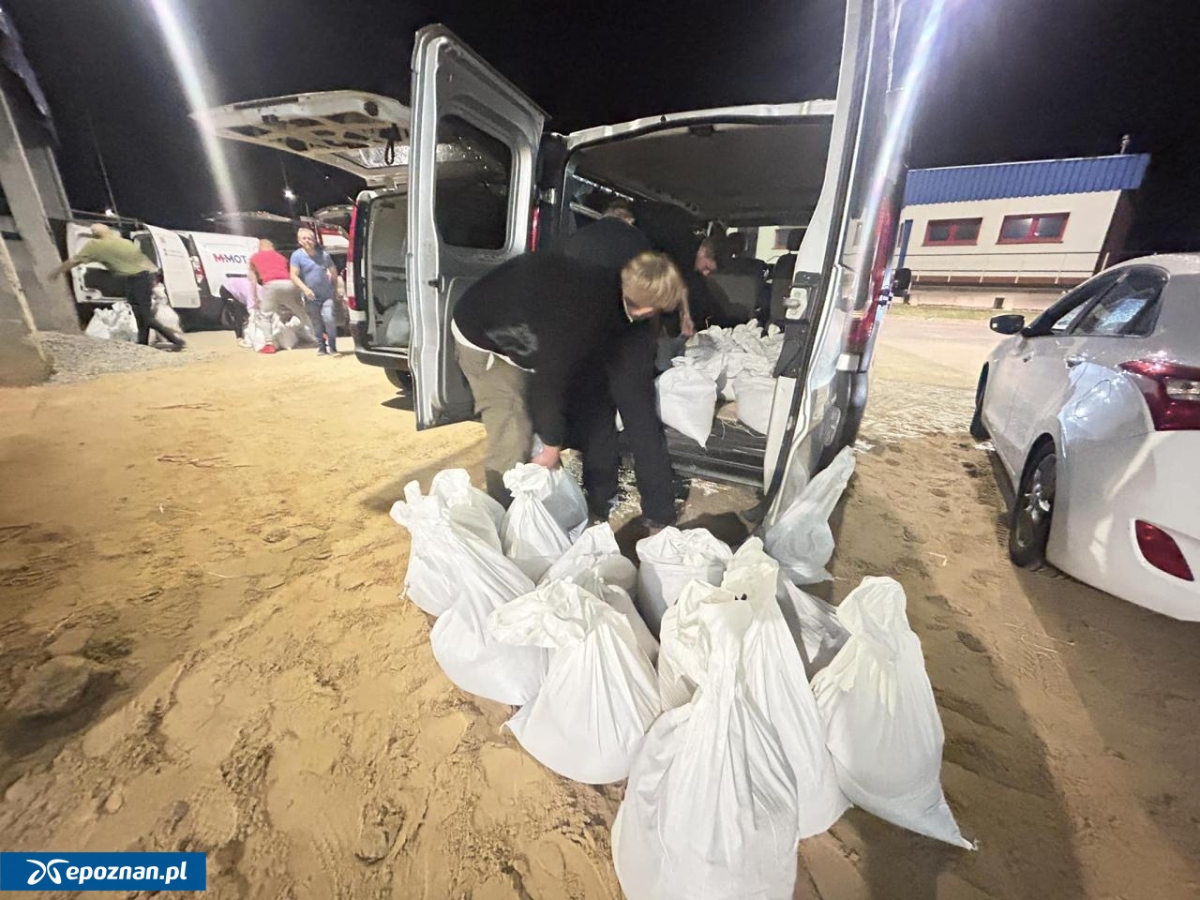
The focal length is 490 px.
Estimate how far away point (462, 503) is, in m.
1.854
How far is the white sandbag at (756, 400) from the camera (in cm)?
295.1
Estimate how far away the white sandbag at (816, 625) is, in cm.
147.3
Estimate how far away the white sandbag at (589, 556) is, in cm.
165.3
